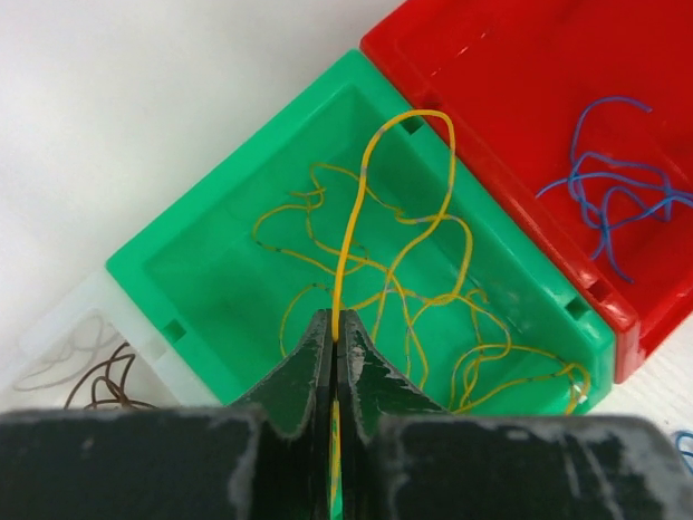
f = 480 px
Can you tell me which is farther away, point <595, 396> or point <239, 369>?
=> Point <595, 396>.
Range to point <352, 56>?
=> 17.3cm.
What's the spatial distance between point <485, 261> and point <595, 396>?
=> 7.6cm.
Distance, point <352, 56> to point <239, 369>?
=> 12.1cm.
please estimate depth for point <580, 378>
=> 20.2cm.
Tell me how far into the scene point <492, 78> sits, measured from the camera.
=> 24.8cm.
